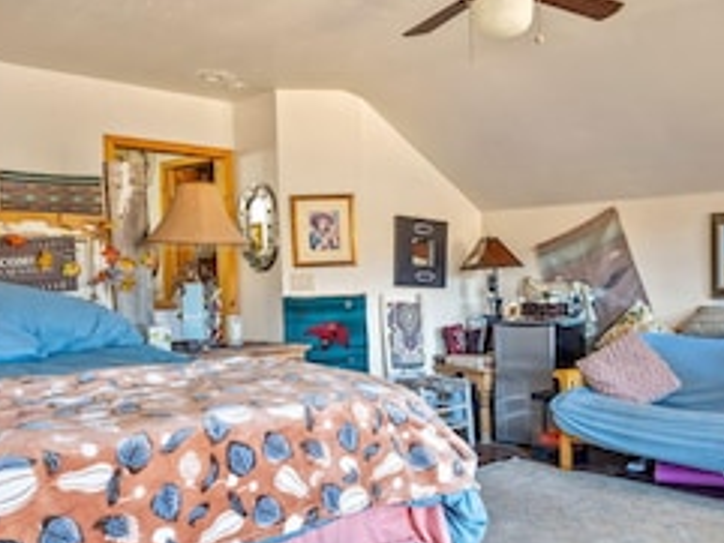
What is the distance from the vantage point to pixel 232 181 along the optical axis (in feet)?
16.6

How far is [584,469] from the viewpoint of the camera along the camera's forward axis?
418 centimetres

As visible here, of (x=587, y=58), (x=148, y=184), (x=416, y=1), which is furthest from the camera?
(x=148, y=184)

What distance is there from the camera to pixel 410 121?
4.97m

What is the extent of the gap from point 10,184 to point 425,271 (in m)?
2.64

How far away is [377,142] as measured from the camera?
5071 mm

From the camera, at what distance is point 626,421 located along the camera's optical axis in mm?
3872

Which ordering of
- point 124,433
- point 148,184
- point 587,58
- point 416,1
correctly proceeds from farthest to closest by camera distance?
point 148,184 → point 587,58 → point 416,1 → point 124,433

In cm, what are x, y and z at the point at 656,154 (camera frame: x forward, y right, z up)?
(437, 182, 72)

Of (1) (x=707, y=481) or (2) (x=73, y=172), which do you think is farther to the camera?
(2) (x=73, y=172)

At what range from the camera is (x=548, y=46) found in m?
3.83

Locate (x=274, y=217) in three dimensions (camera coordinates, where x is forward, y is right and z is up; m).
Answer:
(4.76, -0.52, 0.35)

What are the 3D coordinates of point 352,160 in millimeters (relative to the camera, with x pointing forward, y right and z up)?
(4907, -28, 739)

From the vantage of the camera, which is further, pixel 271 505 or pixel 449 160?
pixel 449 160

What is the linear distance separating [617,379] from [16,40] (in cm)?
356

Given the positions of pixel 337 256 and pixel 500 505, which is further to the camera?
pixel 337 256

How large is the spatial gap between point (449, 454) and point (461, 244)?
3.74m

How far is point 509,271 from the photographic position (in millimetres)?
5641

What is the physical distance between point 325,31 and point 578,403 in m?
2.43

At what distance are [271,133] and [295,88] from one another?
1.05 feet

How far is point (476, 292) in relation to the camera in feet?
18.7

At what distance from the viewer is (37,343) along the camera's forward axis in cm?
308

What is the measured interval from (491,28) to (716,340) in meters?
2.64
